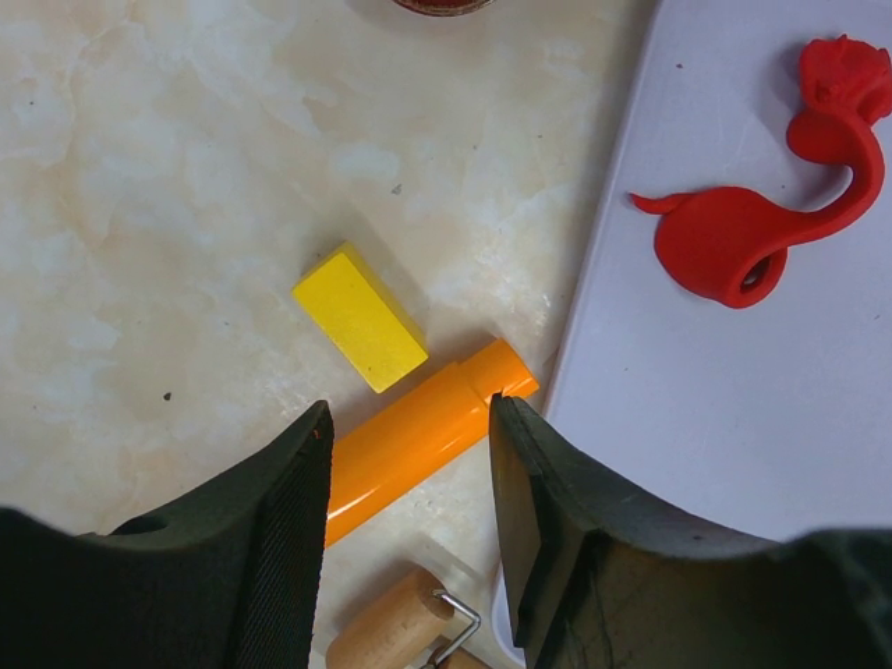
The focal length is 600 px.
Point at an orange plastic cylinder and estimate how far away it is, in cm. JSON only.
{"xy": [432, 424], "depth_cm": 22.5}
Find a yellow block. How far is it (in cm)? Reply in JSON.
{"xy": [342, 293], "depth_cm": 21.3}
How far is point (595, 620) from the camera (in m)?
0.07
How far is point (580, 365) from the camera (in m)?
0.25
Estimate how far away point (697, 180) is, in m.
0.23
